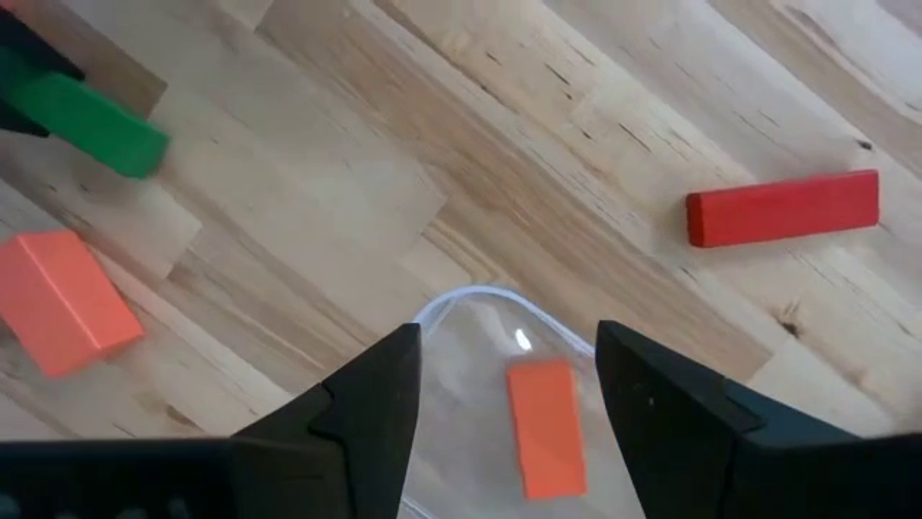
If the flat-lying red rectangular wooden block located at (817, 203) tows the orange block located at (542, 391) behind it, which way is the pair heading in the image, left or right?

Right.

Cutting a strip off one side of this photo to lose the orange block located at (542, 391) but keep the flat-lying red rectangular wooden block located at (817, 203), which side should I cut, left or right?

Left.

